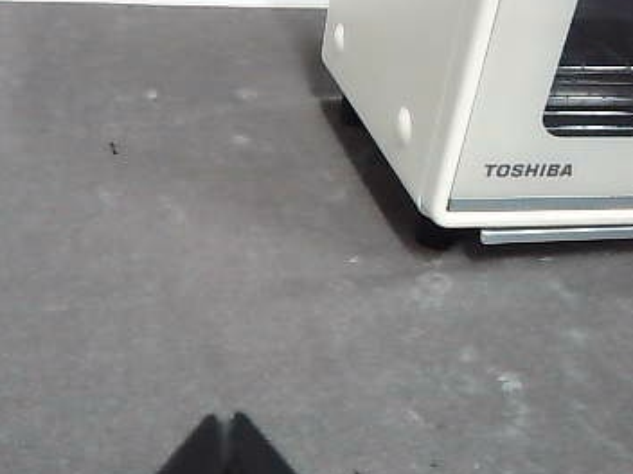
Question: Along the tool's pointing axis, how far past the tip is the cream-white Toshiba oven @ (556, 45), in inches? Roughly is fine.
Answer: The cream-white Toshiba oven @ (556, 45): 9 inches.

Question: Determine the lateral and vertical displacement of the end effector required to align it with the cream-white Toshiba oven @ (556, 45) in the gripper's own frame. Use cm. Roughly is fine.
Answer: It's 13 centimeters to the right and 3 centimeters up.

